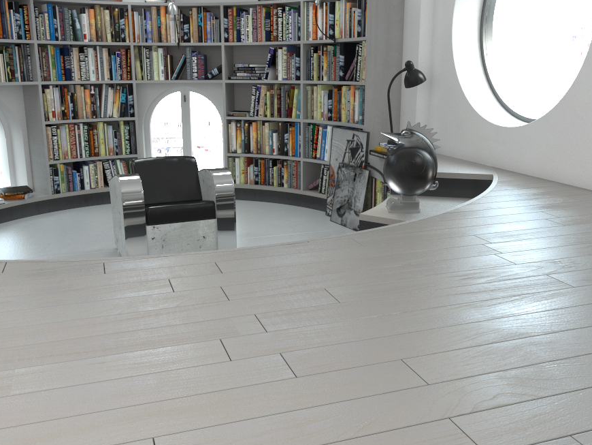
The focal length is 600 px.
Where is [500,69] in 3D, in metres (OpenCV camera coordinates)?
(7.28, -5.46, 21.39)

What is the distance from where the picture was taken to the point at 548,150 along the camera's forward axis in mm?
3875

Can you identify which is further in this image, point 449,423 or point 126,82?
point 126,82

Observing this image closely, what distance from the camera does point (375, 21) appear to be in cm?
510

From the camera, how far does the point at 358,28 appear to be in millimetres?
5278

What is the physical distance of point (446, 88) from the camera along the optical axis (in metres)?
4.90

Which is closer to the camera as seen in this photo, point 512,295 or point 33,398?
point 33,398

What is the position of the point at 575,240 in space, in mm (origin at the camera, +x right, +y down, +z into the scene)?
(1172, 74, 2530)

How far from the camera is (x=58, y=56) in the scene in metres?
5.90

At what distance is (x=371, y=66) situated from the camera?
5184 mm

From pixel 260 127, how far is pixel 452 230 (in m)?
3.95

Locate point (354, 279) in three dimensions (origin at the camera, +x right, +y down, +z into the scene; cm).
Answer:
(20, 19, 207)

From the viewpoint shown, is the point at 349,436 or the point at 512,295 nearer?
the point at 349,436

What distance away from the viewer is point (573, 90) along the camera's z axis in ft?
11.9

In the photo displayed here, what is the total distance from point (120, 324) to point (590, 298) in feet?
4.71

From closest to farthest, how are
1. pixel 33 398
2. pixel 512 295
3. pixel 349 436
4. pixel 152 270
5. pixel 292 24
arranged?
pixel 349 436
pixel 33 398
pixel 512 295
pixel 152 270
pixel 292 24

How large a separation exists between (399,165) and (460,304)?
189 centimetres

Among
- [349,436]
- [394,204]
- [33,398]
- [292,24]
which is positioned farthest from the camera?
[292,24]

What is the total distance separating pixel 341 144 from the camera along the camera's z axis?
561 centimetres

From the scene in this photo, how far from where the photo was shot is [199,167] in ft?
103

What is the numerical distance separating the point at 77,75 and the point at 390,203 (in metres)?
3.84

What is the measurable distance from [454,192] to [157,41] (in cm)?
367

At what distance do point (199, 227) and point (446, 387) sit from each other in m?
3.25
